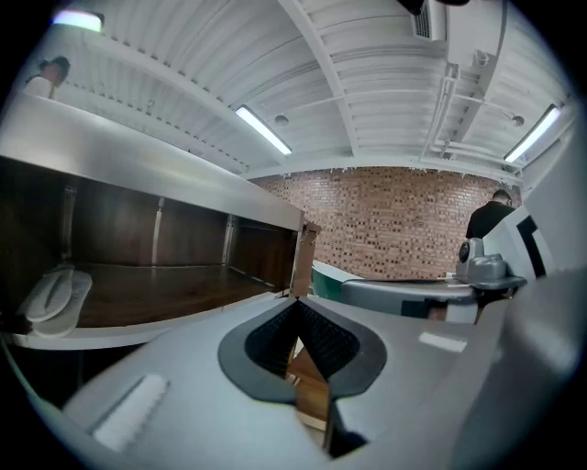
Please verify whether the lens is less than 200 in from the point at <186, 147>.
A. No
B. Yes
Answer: B
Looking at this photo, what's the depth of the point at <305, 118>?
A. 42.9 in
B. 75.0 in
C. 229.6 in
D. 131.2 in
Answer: B
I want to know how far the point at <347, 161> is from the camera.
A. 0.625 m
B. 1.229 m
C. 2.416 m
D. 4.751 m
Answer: C
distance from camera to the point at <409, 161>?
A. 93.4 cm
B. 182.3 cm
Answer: B
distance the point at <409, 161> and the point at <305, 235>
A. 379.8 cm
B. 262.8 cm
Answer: B
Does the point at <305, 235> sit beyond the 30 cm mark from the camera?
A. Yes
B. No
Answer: A
